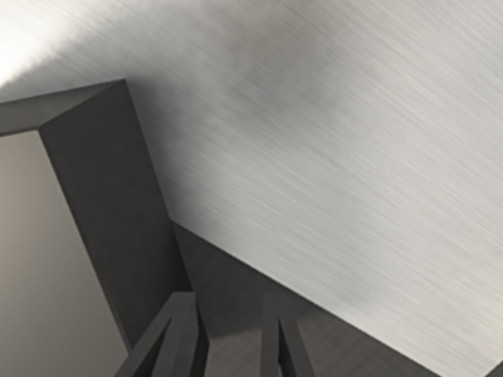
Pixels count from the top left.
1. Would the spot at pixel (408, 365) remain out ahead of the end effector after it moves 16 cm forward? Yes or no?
no
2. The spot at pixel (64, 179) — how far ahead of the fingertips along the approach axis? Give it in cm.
1.4 cm.
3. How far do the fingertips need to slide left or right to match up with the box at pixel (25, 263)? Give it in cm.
4.8 cm left.
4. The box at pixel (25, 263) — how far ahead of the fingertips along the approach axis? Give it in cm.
1.2 cm forward.
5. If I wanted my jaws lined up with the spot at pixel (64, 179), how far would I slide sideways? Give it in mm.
37 mm left, approximately.
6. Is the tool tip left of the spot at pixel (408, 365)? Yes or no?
yes
